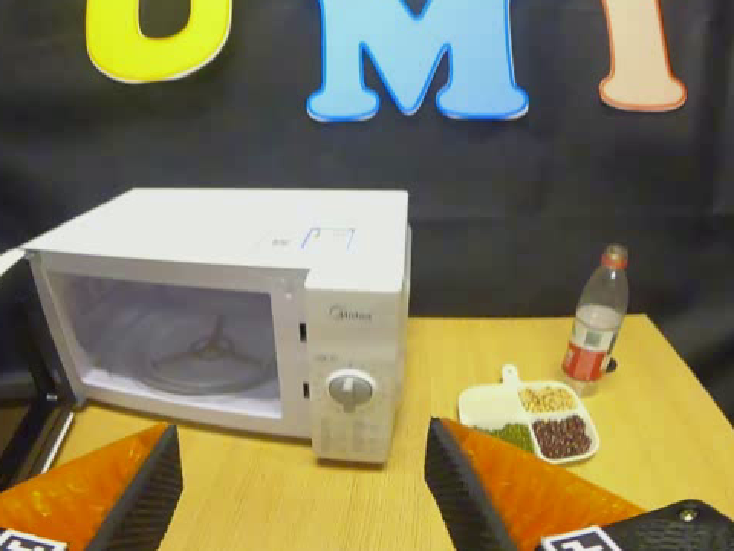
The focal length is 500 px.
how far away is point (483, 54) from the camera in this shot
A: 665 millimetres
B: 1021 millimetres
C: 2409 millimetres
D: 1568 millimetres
A
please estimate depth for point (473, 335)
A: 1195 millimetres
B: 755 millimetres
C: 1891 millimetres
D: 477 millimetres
B
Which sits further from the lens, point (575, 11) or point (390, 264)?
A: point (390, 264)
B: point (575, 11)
B
